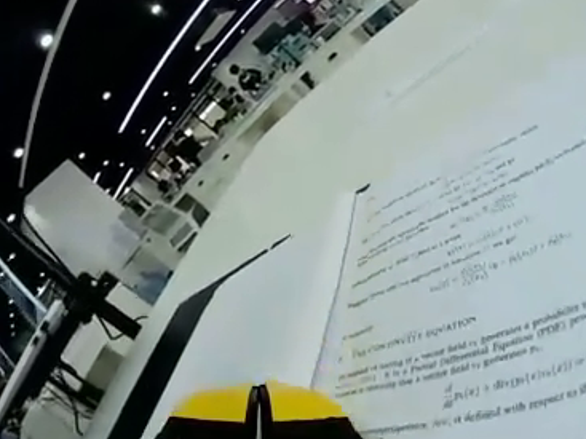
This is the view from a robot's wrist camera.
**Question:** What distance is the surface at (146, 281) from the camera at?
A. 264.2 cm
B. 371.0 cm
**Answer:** B. 371.0 cm

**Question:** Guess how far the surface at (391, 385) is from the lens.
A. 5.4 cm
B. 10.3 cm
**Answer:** B. 10.3 cm

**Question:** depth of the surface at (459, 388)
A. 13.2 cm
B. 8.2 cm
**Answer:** B. 8.2 cm

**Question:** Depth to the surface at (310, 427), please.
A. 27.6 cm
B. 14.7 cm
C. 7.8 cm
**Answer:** C. 7.8 cm

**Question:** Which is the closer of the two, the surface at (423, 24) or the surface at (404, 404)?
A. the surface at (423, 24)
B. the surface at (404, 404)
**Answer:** B. the surface at (404, 404)

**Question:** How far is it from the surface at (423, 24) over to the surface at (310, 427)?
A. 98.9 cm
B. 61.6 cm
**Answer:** B. 61.6 cm

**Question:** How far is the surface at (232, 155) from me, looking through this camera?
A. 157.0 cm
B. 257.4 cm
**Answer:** B. 257.4 cm

